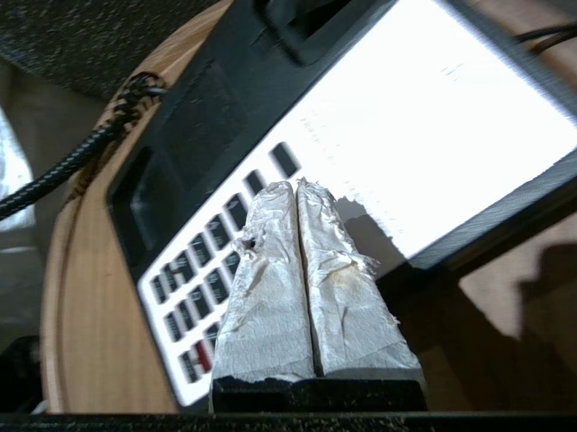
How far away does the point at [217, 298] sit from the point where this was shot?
Roughly 18.1 cm.
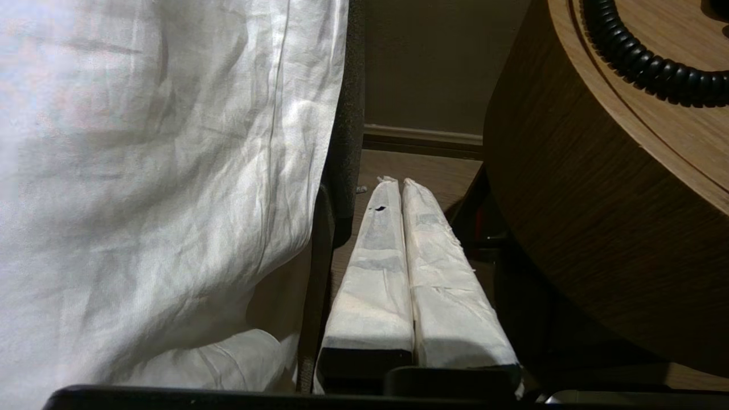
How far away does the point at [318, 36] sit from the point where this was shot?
Roughly 21.1 cm.
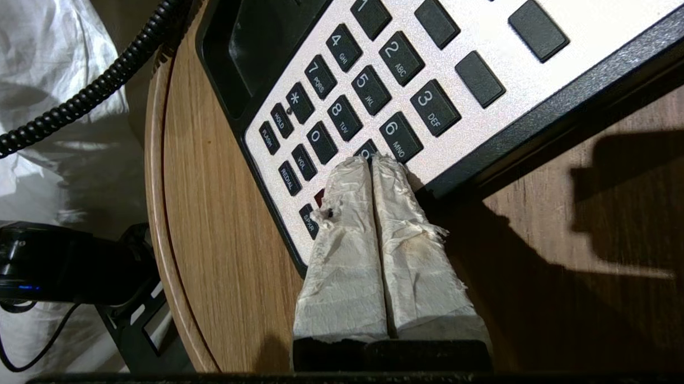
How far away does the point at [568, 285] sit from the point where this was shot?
Roughly 12.7 cm.
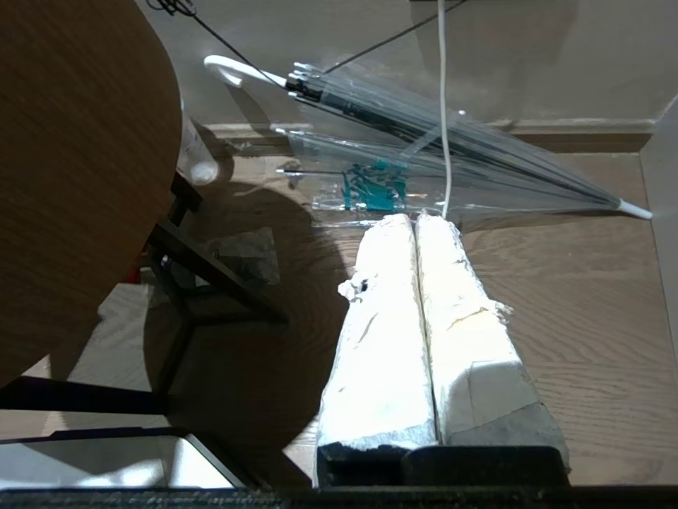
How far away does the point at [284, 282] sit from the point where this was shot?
Roughly 76.2 cm.
